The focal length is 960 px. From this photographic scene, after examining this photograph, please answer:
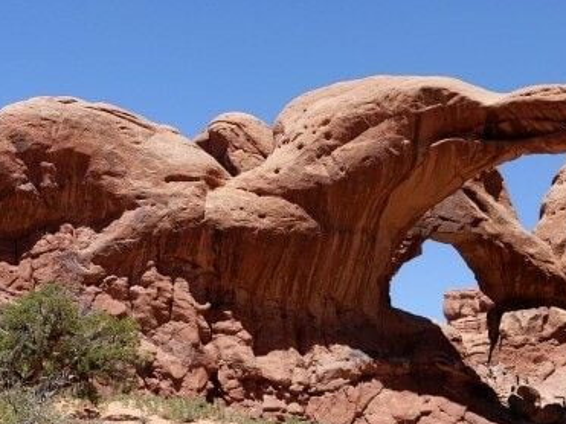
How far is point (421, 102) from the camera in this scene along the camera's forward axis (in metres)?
27.6

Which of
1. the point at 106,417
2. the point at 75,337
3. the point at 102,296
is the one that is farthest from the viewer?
the point at 102,296

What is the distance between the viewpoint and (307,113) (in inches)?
1153

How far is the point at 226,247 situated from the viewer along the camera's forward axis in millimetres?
26948

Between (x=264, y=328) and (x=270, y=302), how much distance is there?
76cm

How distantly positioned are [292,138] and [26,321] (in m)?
10.9

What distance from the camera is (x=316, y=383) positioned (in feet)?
87.4

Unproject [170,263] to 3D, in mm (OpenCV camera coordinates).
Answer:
(-3051, 1388, 26345)

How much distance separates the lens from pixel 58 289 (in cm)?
2360

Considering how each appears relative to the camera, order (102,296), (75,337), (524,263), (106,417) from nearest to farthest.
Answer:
(106,417) → (75,337) → (102,296) → (524,263)

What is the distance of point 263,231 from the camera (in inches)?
1064

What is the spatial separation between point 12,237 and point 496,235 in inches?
742

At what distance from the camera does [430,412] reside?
89.4ft

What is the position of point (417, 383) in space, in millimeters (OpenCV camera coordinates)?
(3937, 5035, 28034)

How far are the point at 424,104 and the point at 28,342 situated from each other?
43.4 ft

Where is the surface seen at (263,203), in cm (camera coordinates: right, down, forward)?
(-55, -24, 2733)

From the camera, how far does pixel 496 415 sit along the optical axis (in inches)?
1104

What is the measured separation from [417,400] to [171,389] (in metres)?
7.16

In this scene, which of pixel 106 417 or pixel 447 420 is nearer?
pixel 106 417

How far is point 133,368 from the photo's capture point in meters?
23.1

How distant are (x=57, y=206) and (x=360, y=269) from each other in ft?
29.3

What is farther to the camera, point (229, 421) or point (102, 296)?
point (102, 296)
